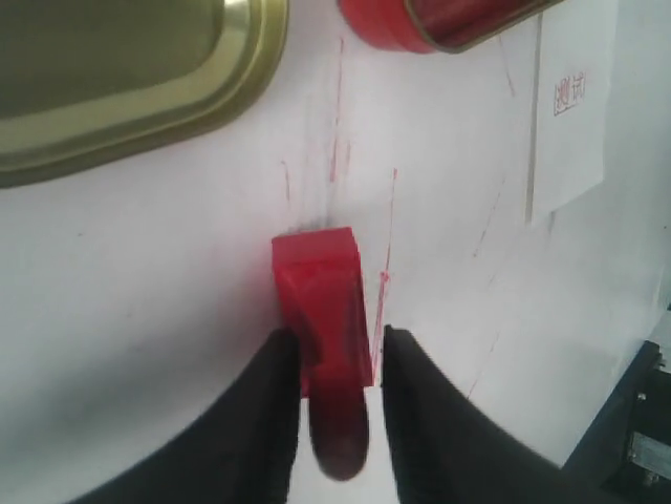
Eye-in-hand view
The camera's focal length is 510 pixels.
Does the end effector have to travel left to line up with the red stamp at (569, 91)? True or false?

False

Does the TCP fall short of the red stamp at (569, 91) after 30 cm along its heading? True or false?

False

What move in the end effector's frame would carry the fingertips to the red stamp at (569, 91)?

12.0 cm right; 4.4 cm up; 17.5 cm forward

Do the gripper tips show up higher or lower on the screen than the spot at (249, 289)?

Lower

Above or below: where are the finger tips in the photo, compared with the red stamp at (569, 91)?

Below

